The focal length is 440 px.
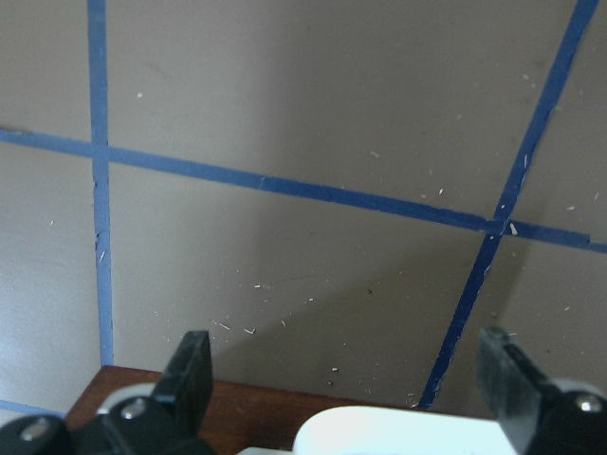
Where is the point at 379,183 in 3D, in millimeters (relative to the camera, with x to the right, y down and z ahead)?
(40, -25, 256)

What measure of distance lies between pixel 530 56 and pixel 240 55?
0.484ft

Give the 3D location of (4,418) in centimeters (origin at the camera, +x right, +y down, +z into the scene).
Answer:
(-25.7, 16.1, 36.8)

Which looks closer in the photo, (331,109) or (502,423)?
(502,423)

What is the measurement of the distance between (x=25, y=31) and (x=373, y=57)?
186mm

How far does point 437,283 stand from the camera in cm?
28.1

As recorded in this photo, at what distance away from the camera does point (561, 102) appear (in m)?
0.23

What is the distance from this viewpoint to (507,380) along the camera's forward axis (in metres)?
0.12

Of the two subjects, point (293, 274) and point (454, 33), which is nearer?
point (454, 33)

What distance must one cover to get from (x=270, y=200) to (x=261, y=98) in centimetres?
6.0

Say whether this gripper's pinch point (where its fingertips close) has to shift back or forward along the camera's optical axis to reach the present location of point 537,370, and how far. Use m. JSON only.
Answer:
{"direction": "back", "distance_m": 0.045}

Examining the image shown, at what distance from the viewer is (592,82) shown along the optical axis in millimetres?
224

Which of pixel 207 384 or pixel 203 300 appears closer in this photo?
pixel 207 384

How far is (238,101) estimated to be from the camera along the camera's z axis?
0.24m

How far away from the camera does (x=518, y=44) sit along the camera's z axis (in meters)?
0.22

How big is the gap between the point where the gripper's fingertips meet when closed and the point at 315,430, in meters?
0.06

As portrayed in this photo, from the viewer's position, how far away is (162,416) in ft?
0.31

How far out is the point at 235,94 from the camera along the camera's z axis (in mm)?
242

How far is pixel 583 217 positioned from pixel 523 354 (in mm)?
170

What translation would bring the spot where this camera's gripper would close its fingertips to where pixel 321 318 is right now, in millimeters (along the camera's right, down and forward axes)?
(-5, 24, 141)

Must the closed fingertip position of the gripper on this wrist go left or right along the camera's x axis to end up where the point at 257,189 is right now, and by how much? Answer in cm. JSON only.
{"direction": "left", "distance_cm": 4.3}

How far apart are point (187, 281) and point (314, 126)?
134mm

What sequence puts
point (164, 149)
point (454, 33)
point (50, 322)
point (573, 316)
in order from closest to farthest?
point (454, 33), point (164, 149), point (573, 316), point (50, 322)

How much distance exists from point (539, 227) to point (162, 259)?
0.23 metres

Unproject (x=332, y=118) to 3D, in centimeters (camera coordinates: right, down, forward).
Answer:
(1.2, -5.9, 24.3)

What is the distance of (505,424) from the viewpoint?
0.382 ft

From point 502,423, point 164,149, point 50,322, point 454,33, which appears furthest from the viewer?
point 50,322
